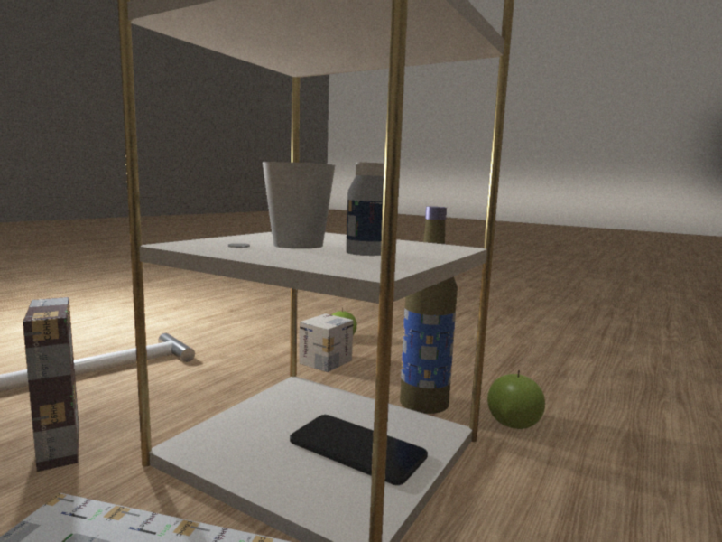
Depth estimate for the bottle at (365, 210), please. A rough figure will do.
Estimated at 49 cm.
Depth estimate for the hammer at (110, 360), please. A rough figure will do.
Estimated at 82 cm.
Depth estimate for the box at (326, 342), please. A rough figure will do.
Estimated at 84 cm.
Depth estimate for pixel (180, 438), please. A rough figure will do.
Estimated at 58 cm.
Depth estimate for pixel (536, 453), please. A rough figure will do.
Estimated at 61 cm.
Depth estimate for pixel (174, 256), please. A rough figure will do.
Estimated at 48 cm.
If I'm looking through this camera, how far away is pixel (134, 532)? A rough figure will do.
Maybe 41 cm.
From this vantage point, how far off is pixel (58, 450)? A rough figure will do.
Its depth is about 54 cm.
